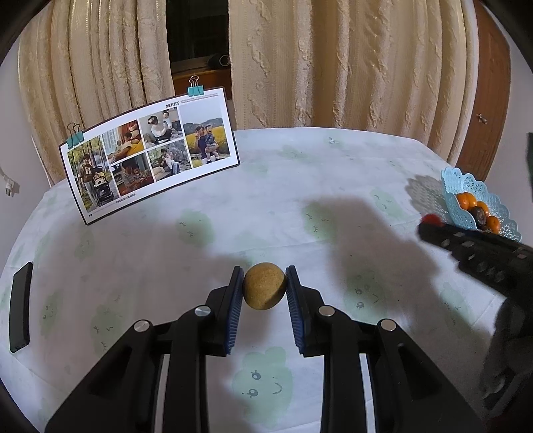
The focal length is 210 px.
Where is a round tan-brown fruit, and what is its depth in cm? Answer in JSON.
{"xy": [263, 287], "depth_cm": 10.6}
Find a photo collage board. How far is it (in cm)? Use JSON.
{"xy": [158, 146], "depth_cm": 27.3}
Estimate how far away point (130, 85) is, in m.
0.386
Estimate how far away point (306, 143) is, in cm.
41.4
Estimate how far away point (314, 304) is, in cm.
8.3
